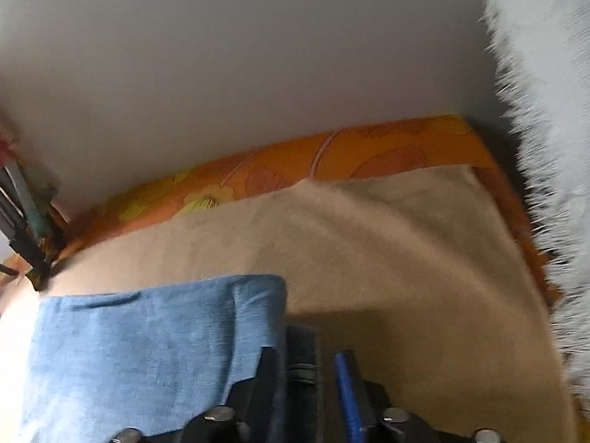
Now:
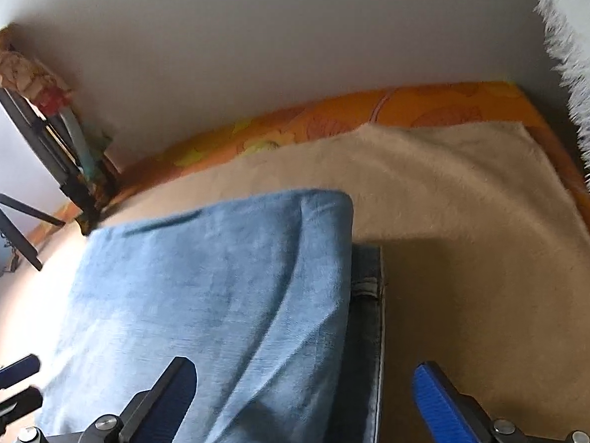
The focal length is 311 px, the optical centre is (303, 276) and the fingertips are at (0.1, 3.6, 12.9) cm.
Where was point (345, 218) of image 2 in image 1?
[277, 308]
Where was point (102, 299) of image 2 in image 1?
[59, 375]
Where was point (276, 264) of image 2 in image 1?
[215, 357]
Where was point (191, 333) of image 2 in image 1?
[144, 422]
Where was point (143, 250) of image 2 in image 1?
[91, 329]
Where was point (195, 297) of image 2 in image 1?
[144, 385]
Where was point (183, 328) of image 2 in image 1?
[136, 416]
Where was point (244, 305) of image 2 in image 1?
[189, 397]
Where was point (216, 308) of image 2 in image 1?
[164, 398]
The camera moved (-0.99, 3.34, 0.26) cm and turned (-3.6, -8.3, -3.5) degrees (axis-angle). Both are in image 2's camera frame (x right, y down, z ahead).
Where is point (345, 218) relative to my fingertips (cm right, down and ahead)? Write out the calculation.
Same point in image 1: (277, 308)
Lens distortion: small
With the camera's turn undone = (277, 308) rotated by (3.6, 8.3, 3.5) degrees = (321, 288)
Parallax in y = 288 - 218 = 70 px
Pixels from centre = 288 - 276 = 12 px
Depth = (focal length · move down - pixels from centre · move ahead) / parallax = (311 · 3.34 - 12 · 0.26) / 70 = (1038.74 - 3.12) / 70 = 1035.62 / 70 = 14.8 cm
Right of the camera = (x - centre x) · depth / focal length = (345 - 303) · 14.8 / 311 = 2.0 cm
Down from the camera = (y - centre y) · depth / focal length = (218 - 276) · 14.8 / 311 = -2.8 cm
Offset = (right, down, depth) - fingertips = (2.0, -2.8, 14.8) - (0.1, 3.6, 12.9) = (1.9, -6.4, 1.9) cm
Between the fingers? no
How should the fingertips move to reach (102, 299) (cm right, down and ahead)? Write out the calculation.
Same point in image 1: (59, 375)
Lens distortion: too large to triangulate
Depth ≈ 19.5 cm
Right of the camera ≈ -14.8 cm
Down from the camera ≈ 1.7 cm
Offset = (right, down, depth) - fingertips = (-14.8, 1.7, 19.5) - (0.1, 3.6, 12.9) = (-14.9, -1.9, 6.6) cm
Between the fingers? no
